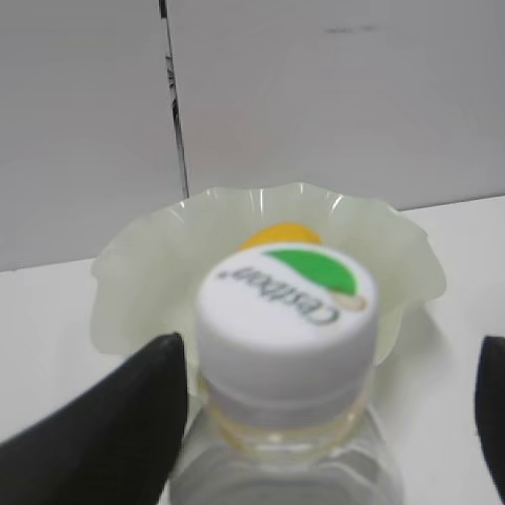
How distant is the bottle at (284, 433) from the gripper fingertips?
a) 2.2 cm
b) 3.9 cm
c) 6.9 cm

b) 3.9 cm

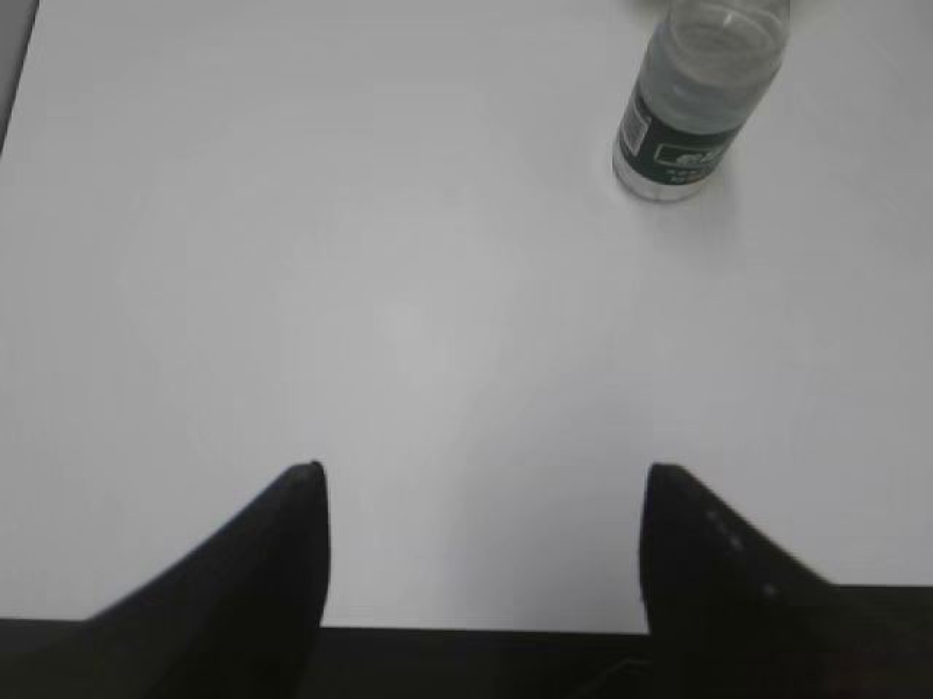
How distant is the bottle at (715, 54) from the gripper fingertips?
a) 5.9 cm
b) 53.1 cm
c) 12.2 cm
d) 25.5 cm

d) 25.5 cm

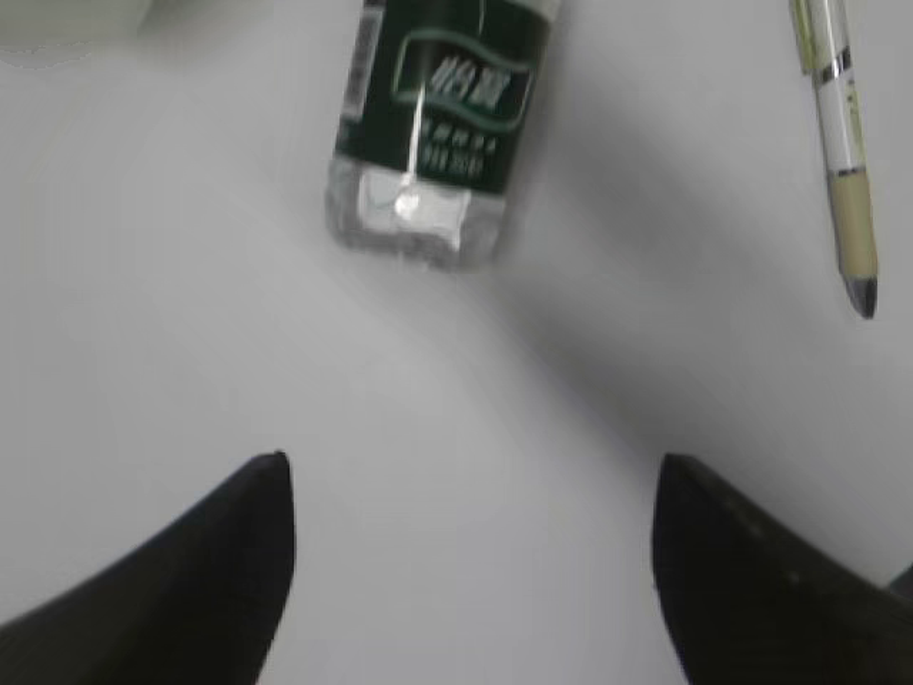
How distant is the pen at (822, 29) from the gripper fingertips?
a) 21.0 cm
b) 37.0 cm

a) 21.0 cm

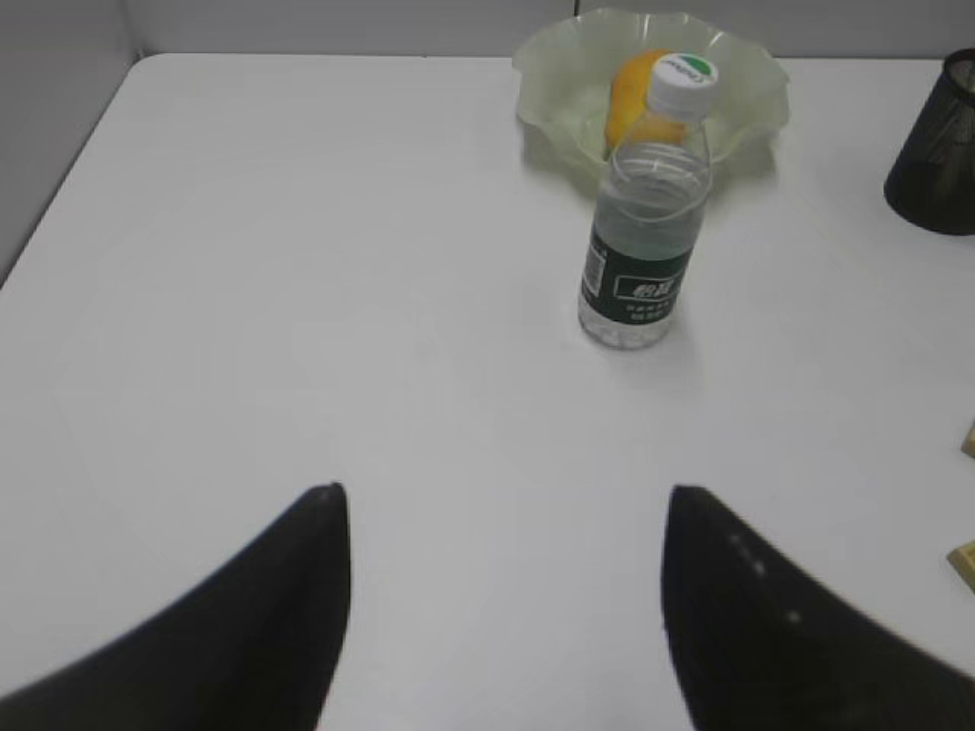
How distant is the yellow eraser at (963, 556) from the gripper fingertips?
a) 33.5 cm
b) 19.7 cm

a) 33.5 cm

